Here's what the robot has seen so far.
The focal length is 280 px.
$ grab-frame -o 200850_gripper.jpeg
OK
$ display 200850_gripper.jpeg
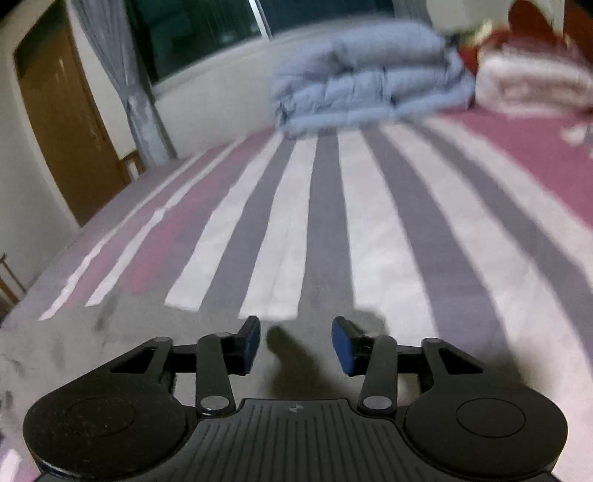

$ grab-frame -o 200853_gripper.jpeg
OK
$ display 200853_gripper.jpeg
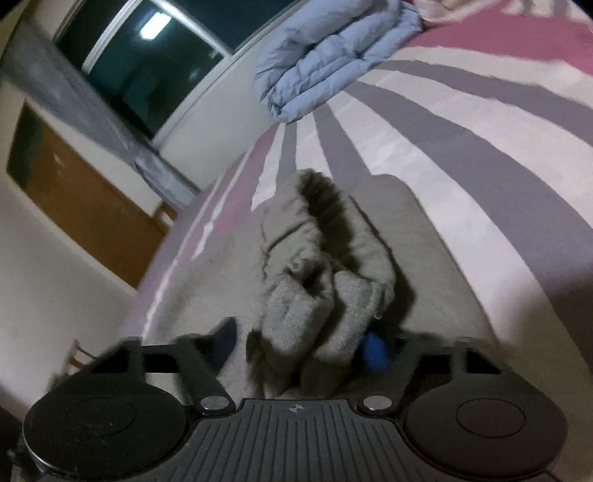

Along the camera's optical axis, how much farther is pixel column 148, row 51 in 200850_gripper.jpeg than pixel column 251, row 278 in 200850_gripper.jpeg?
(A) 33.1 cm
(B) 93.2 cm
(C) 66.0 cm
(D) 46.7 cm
(B) 93.2 cm
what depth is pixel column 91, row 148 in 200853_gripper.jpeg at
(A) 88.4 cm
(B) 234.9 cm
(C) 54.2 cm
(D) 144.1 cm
(D) 144.1 cm
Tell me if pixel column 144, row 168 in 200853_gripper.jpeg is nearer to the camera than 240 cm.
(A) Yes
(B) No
(A) Yes
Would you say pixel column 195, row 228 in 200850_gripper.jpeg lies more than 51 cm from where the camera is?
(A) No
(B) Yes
(A) No
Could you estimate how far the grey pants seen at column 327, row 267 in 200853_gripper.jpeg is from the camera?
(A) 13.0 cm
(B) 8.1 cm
(A) 13.0 cm
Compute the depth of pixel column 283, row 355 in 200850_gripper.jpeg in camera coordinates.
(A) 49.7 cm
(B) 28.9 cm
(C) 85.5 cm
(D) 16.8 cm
(D) 16.8 cm
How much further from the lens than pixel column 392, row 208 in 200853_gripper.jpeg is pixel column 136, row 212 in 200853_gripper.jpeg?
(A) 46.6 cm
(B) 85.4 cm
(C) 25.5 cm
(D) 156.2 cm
(D) 156.2 cm
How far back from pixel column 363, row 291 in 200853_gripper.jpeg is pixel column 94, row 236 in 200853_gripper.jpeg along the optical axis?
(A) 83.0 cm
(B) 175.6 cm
(B) 175.6 cm
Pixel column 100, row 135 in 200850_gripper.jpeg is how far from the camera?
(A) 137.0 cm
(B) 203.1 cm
(A) 137.0 cm
